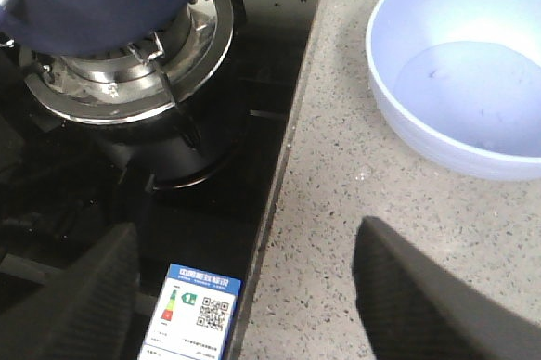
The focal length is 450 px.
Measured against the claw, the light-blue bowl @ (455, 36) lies right.
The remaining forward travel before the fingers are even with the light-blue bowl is 9 inches.
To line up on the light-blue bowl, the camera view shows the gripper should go up.
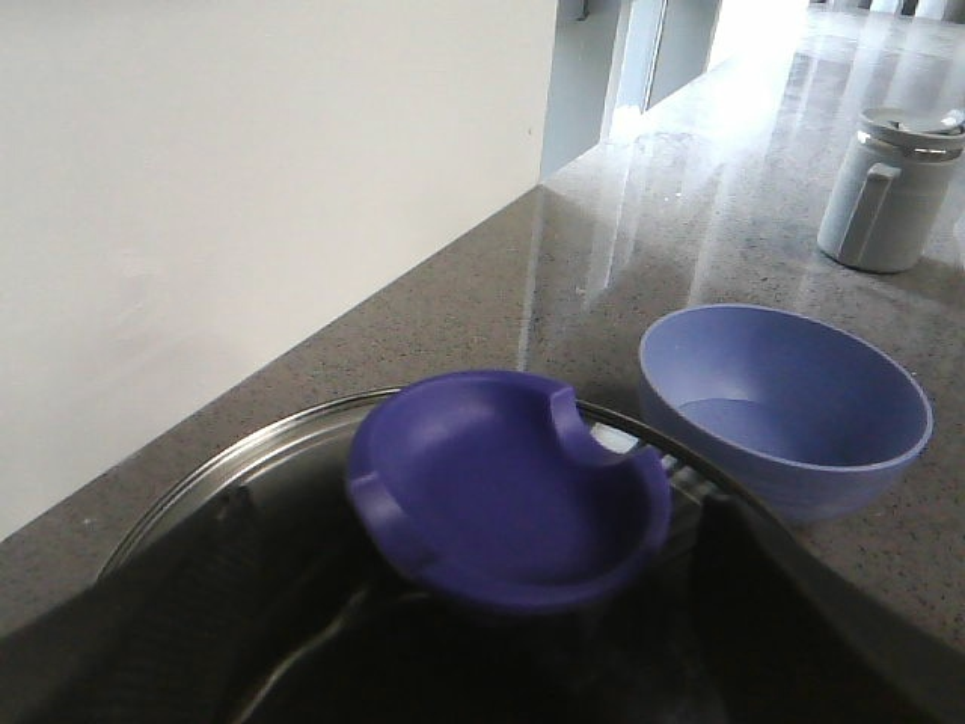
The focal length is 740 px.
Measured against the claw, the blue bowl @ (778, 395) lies right.
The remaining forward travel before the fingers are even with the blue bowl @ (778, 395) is 13 inches.
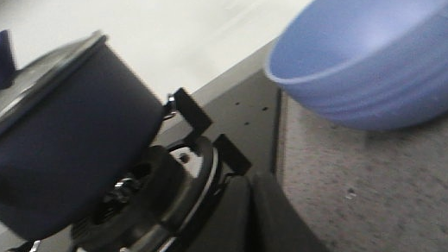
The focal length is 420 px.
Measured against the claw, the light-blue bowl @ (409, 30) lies right.
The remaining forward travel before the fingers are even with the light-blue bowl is 3 inches.
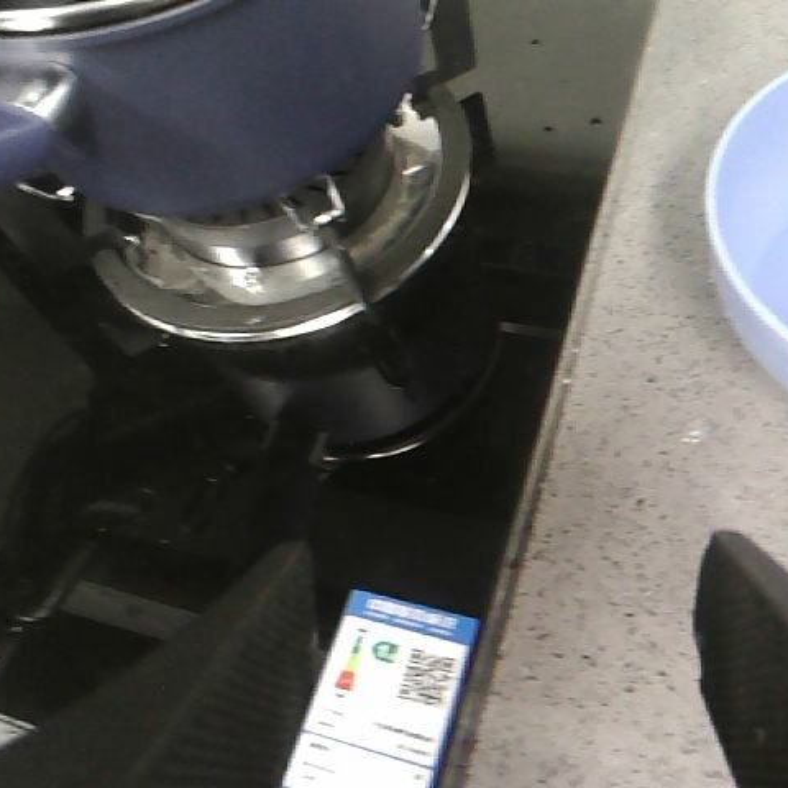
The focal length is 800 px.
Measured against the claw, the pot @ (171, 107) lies left.
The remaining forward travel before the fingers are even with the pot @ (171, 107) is 6 inches.
